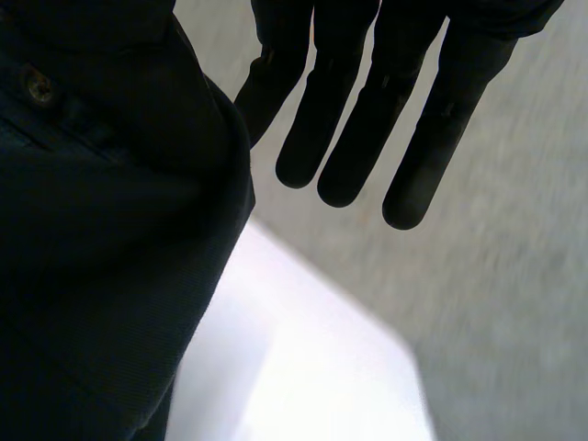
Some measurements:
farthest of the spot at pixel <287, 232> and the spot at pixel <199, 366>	spot at pixel <287, 232>
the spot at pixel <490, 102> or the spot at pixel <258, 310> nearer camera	spot at pixel <258, 310>
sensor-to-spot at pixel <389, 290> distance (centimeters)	64
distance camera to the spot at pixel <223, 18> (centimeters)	58
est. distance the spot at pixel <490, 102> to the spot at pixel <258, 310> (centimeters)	45
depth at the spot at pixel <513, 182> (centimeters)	56
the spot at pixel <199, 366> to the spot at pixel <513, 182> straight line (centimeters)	52
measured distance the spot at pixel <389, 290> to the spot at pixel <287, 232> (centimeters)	21
